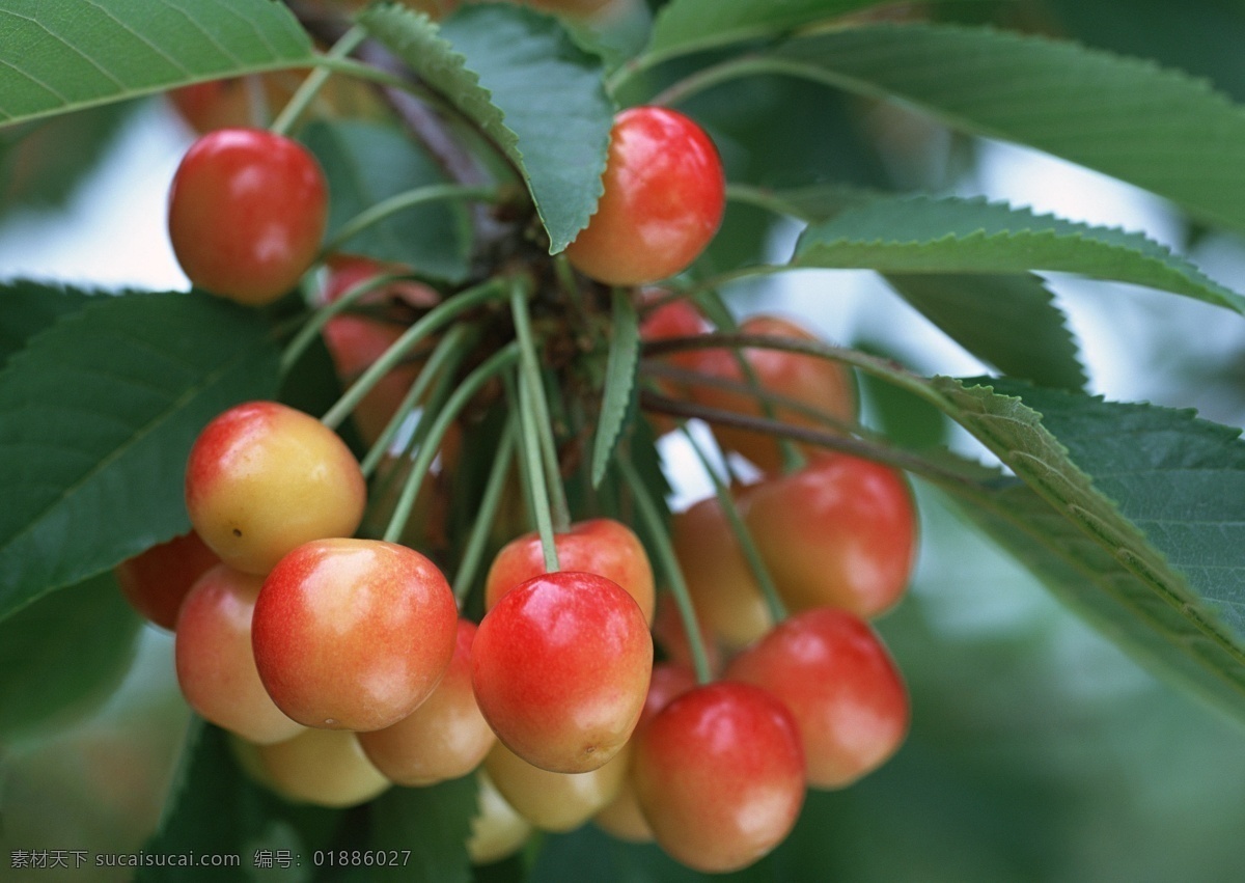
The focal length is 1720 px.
Question: Depth of the cherry stem @ (537, 404) from the viewer? Use mm. Tell me briefly.
Answer: About 190 millimetres.

Question: Could you tell me whether the ripe red cherry @ (354, 632) would fit into a gap 10 millimetres wide?
Answer: no

Question: Say the depth of the green leaf @ (1001, 323). Use mm. Tell me briefly.
Answer: Roughly 231 millimetres.

